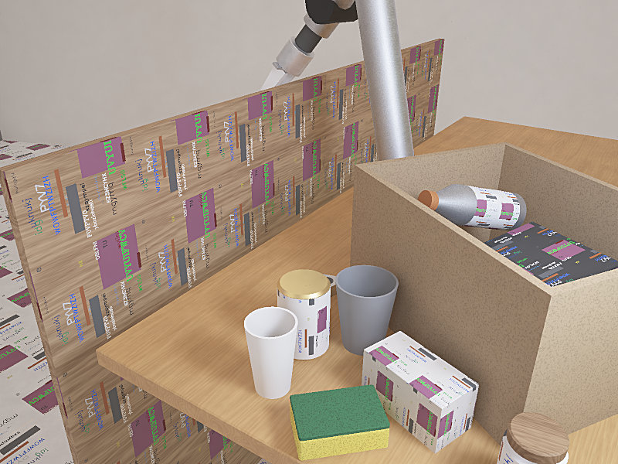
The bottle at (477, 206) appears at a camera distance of 785 mm.
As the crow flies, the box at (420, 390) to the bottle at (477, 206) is 291 mm.
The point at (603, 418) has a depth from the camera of 679 mm.
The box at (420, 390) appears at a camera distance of 625 mm.
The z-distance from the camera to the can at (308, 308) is 732 mm.
